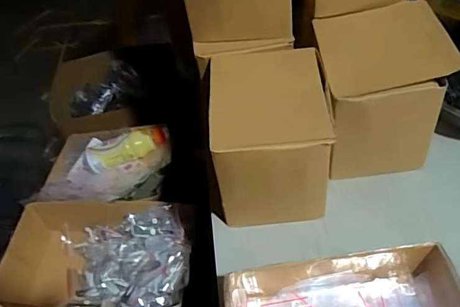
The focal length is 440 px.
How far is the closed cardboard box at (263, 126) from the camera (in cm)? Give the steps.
Edge pixels: (270, 50), (270, 225)
True size ≈ 24.0 cm
Size in the image = 225 - 50 = 175 px
Depth = focal length * true size / size in the image = 440 * 24.0 / 175 = 60.3 cm
